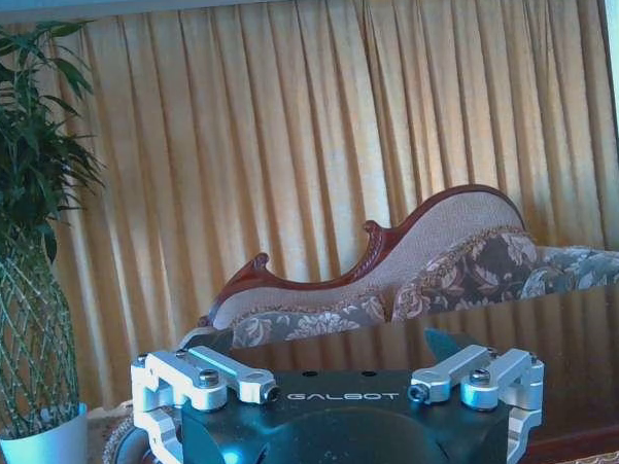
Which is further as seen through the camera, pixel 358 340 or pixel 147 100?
pixel 147 100

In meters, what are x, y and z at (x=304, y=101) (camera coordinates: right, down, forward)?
(-0.030, -0.801, 2.497)

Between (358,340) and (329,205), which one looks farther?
(329,205)

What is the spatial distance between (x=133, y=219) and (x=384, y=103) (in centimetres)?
169.9

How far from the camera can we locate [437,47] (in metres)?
2.616

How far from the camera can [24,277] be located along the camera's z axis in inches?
65.86

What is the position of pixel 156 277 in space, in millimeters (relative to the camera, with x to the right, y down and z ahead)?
(-923, 272, 2434)

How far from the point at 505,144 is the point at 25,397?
296.8 cm

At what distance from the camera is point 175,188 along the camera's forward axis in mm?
2428

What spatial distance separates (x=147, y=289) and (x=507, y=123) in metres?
2.523

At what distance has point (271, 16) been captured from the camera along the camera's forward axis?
2.466m

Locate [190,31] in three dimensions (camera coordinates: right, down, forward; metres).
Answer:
(-0.707, -1.190, 2.415)

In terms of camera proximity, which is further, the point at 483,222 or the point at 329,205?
the point at 329,205

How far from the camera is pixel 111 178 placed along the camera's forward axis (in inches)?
93.90

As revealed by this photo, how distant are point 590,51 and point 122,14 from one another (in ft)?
9.726

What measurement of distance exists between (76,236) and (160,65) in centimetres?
111.8

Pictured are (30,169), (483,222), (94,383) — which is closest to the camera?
(30,169)

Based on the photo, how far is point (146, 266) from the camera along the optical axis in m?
2.425

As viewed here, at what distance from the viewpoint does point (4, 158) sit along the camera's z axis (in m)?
1.614

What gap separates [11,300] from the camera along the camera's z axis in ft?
5.443

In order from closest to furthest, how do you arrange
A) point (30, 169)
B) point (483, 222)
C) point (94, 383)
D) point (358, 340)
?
1. point (358, 340)
2. point (30, 169)
3. point (483, 222)
4. point (94, 383)

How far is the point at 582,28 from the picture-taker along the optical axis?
2.701 meters

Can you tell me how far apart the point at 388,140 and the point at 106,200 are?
69.06 inches
